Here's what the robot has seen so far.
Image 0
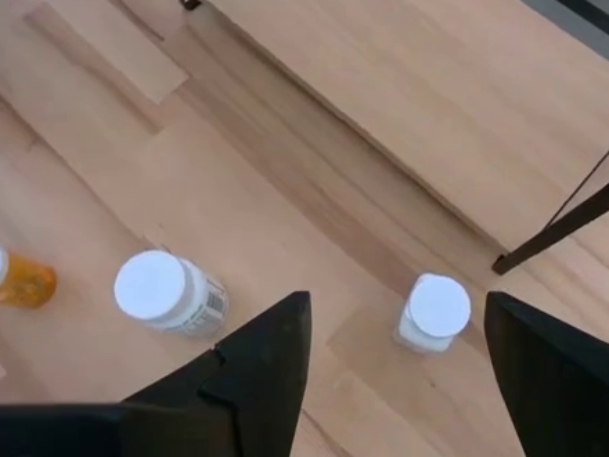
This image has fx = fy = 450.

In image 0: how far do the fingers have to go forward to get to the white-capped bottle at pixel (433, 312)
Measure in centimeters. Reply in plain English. About 15.1cm.
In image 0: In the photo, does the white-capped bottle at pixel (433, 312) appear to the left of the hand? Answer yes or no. no
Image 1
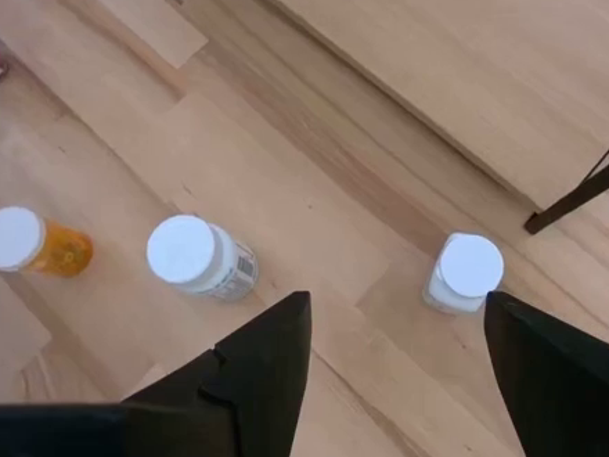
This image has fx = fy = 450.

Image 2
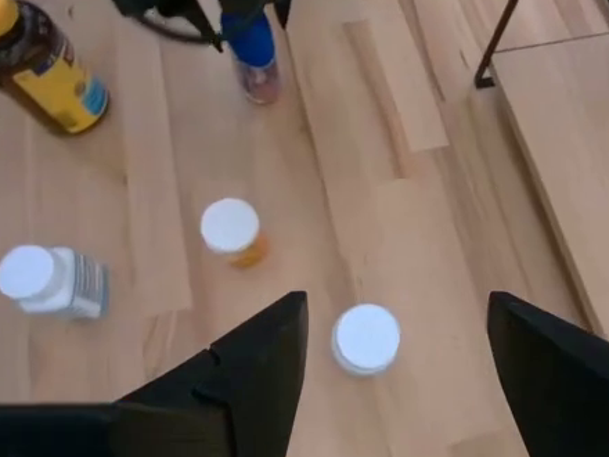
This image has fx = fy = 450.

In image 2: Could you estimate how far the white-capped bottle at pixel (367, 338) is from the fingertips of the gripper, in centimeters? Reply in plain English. The white-capped bottle at pixel (367, 338) is 20.3cm away.
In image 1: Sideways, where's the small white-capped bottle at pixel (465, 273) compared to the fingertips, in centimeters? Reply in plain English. About 5.4cm to the right, I think.
